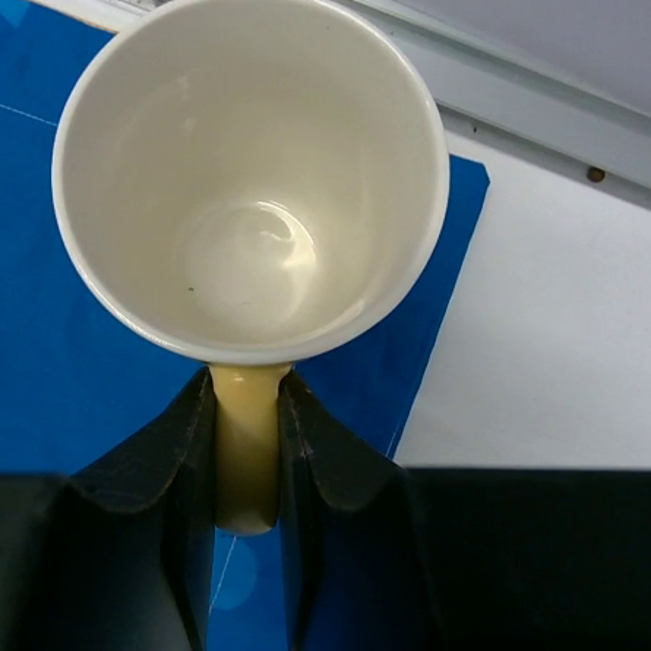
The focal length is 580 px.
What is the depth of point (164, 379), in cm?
21.3
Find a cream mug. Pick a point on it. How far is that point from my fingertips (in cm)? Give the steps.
Where the fingertips would meet: at (246, 378), depth ≈ 14.9 cm
Cream mug: at (253, 179), depth ≈ 15.5 cm
Forward = object depth − fingertip depth = 15.5 − 14.9 = 0.6 cm
Right of the fingertips ≈ 0.2 cm
Down from the fingertips ≈ -5.3 cm
Straight-line distance = √(forward² + right² + down²) = √(0.6² + 0.2² + (-5.3)²) = 5.3 cm
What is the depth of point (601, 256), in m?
0.224
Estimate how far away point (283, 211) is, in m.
0.160
